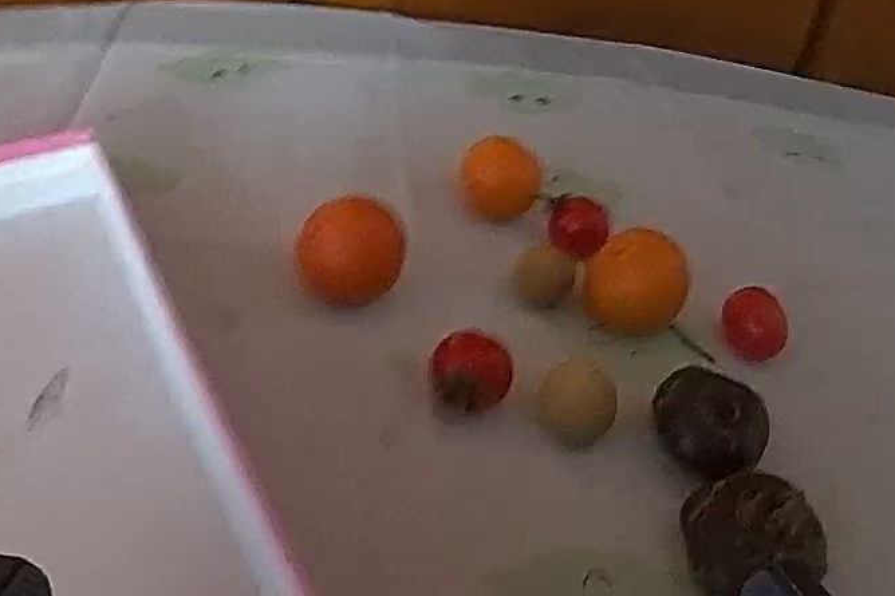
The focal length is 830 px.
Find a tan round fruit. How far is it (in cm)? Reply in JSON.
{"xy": [575, 403], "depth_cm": 26.3}
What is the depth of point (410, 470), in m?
0.254
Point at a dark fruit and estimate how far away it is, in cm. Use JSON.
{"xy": [709, 422], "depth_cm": 25.3}
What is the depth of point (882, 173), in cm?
46.0
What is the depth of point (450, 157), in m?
0.387
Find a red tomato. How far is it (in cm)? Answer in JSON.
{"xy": [470, 367], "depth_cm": 26.5}
